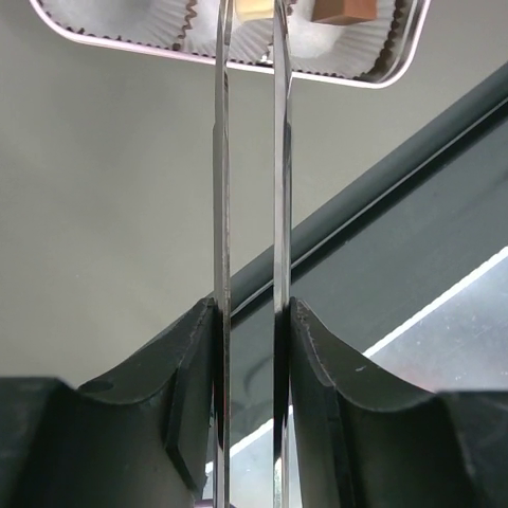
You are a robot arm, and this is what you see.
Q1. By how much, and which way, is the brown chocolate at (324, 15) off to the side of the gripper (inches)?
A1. 1.5 inches right

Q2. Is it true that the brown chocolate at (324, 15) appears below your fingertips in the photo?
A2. no

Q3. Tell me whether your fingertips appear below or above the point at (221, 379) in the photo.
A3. above

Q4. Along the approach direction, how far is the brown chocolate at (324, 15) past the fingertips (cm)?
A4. 16.0 centimeters

